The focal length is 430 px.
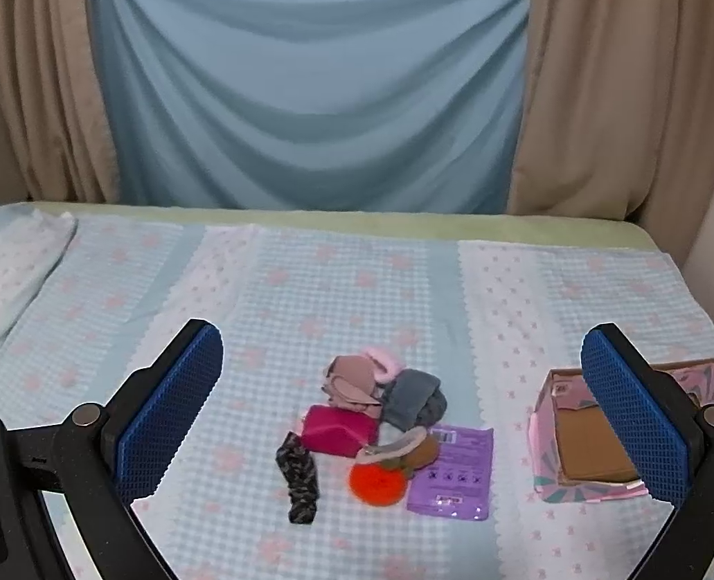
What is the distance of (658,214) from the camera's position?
89.0 centimetres

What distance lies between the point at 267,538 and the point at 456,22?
3.627ft

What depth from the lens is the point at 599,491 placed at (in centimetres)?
43.4

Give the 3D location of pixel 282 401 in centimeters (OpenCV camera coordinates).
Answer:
(-11.4, 17.2, 63.5)

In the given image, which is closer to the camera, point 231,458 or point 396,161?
point 231,458

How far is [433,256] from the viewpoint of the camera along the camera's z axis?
881mm

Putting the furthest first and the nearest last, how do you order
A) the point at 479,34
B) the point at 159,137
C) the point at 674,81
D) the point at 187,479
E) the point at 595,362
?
the point at 159,137 > the point at 479,34 > the point at 674,81 > the point at 187,479 > the point at 595,362

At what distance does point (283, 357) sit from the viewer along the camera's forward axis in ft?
2.29

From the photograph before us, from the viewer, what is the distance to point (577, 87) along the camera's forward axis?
29.73 inches

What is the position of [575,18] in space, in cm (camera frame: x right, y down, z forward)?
(43.5, -53.3, 64.4)

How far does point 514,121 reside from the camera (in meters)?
1.02

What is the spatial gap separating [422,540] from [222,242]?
0.72 m

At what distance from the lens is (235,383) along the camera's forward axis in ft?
2.15

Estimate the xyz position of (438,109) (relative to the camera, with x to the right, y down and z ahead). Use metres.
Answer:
(0.209, -0.468, 1.023)

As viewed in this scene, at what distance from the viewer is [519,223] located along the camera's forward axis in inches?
38.38

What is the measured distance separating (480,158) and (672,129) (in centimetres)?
53.5

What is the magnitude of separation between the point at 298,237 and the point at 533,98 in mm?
606

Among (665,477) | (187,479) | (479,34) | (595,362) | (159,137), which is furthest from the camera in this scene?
(159,137)

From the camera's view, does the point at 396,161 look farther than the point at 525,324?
Yes

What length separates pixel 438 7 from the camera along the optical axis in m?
0.85

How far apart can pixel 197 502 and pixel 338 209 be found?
93.4 cm

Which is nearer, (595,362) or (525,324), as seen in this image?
(595,362)

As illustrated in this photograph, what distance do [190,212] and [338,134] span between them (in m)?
0.45
